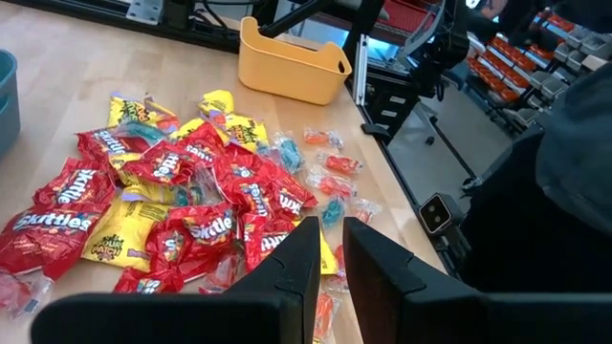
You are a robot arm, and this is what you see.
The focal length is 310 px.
Tell me if the gripper is on the right or left side of the yellow packet at (116, 244) as shown in the photo.
right
For the yellow packet at (116, 244) to reach the red candy packet at (81, 185), which vertical direction in the image does it need to move?
up
which way do i move the gripper sideways to get away from the red candy packet at (81, 185)?
right
If the gripper travels 8 cm the way it's pointing, do its fingertips stop short of the point level with the yellow packet at (116, 244)? True or false?
true
